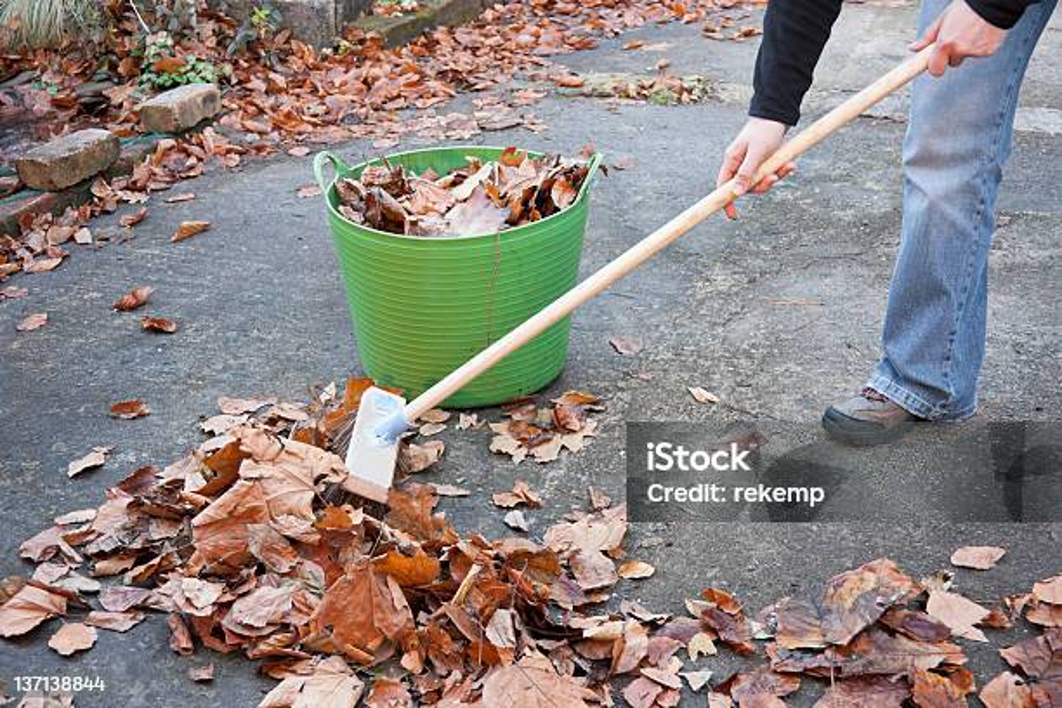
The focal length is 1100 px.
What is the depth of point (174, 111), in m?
4.902
